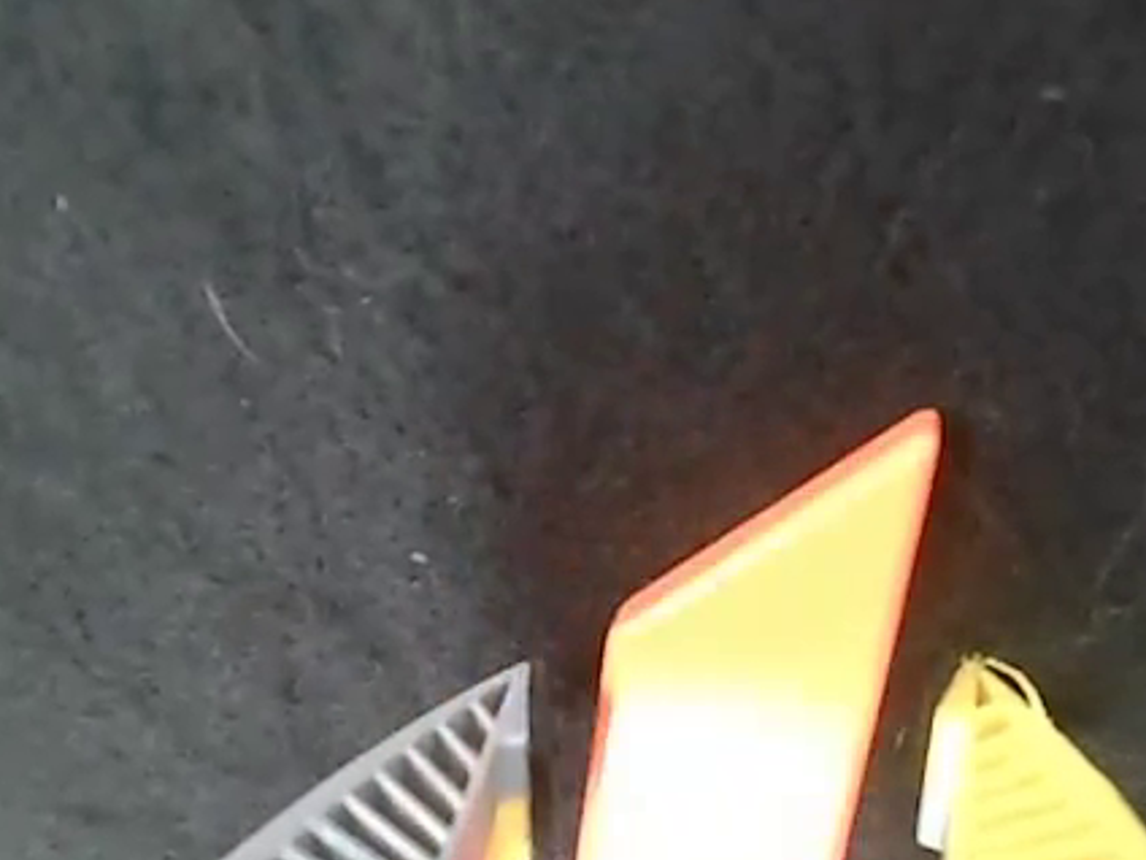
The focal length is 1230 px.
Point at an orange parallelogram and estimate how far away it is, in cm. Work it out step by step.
Pixel: (779, 599)
Opposite edges: (602, 691), (867, 753)
Apparent size = √((867 − 602)² + (753 − 691)²) = 272 px
Real size ≈ 2.7 cm
Distance = focal length × real size ÷ apparent size = 1230 × 2.7 ÷ 272 = 12.2 cm
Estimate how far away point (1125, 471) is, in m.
0.11
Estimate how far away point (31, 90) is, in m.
0.11
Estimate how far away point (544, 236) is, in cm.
10.7
